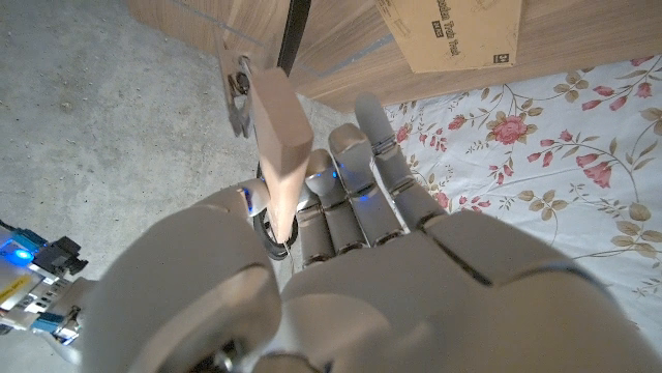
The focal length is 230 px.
Input: How far is the spot at pixel <581, 118> from me, looking through this camera in meters?
Output: 0.399
Input: How far away from the viewer does the package located at <445, 30> sit in meters?
Output: 0.295
Input: Say the depth of the spot at pixel <125, 247>. Report lengths in meters.
Output: 0.704
Input: Tell me the distance from the viewpoint to the spot at pixel <108, 39>. Report lengths in meters.
Output: 0.619
Input: Depth comparison between the spot at pixel <399, 109> and the spot at pixel <405, 21>: which is farther?
Output: spot at pixel <399, 109>
Input: If you measured straight from the spot at pixel <125, 247> to the package located at <445, 30> with a ruler, what would you get in meters?
Output: 0.935
Input: Give the depth of the spot at pixel <142, 84> relative to the camera. Report lengths in meters.
Output: 0.668
